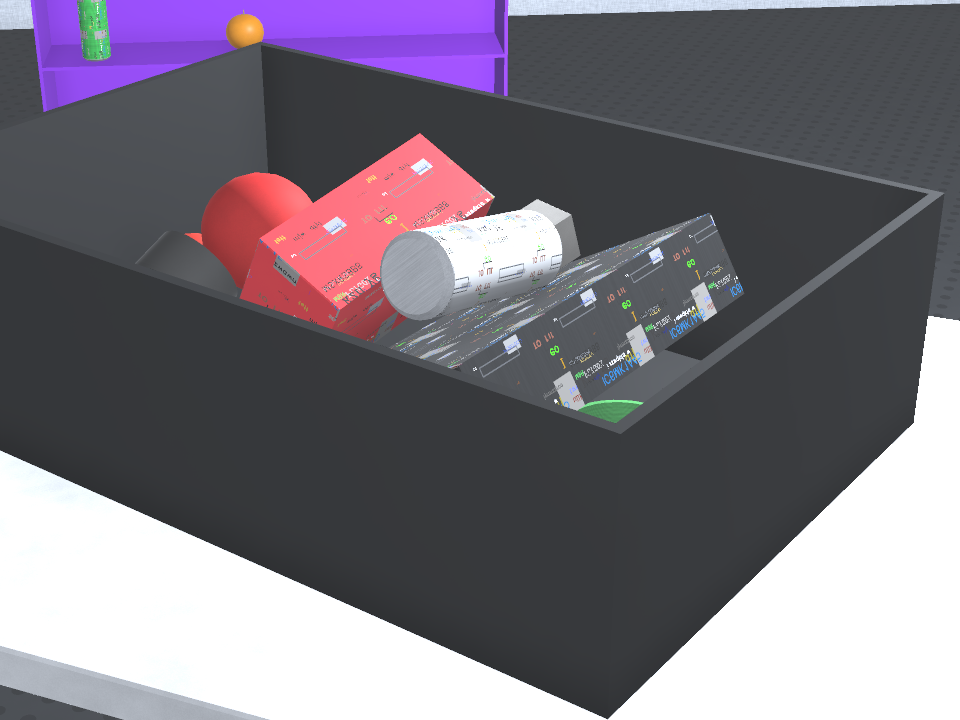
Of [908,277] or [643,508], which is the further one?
[908,277]

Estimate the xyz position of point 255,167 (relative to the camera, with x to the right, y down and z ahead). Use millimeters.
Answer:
(-191, -164, 1428)

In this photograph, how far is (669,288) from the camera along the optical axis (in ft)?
3.410

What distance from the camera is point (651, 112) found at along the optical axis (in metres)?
3.826

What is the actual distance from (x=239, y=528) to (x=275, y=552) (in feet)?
0.095

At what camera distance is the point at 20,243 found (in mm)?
1027

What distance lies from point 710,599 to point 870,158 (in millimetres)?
2755

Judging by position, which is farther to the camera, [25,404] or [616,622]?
[25,404]

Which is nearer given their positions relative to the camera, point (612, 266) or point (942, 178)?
point (612, 266)

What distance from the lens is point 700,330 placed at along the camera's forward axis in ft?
4.046

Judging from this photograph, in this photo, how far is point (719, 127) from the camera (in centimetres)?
373.1

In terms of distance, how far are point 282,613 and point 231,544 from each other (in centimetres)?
7.1

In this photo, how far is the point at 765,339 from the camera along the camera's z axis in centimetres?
91.0

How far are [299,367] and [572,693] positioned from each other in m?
0.229

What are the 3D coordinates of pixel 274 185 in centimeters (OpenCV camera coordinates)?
(-14.1, -12.0, 114.8)

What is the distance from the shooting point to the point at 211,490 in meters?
1.003

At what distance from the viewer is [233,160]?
4.604 ft
